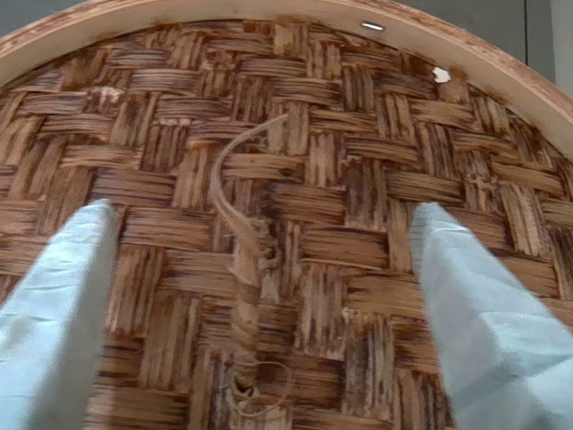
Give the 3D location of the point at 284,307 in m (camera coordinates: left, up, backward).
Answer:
(0.001, -0.026, -0.143)

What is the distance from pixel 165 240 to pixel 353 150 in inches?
2.80

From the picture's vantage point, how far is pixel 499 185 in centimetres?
17.8

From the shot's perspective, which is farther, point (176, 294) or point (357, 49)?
point (357, 49)

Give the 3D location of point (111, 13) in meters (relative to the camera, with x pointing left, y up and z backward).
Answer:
(0.068, 0.079, -0.192)

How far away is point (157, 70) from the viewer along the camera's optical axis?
0.189 m

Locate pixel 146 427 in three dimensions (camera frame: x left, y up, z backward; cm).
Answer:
(3.6, -5.4, -12.4)

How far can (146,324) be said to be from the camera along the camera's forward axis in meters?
0.136

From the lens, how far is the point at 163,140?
0.171 metres

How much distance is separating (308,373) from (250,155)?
7.4 cm

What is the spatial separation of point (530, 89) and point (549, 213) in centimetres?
4.7

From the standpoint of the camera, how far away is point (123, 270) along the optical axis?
0.144 meters

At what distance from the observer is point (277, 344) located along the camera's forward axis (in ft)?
0.452

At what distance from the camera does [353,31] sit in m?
0.212

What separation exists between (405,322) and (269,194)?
0.182ft

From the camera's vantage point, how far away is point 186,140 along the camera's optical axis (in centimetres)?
17.2

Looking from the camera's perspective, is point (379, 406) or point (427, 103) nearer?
point (379, 406)

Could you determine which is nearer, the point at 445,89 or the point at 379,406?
the point at 379,406

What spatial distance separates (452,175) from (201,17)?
0.116 metres

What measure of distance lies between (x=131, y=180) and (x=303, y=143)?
0.195 feet

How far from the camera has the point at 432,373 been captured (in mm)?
140
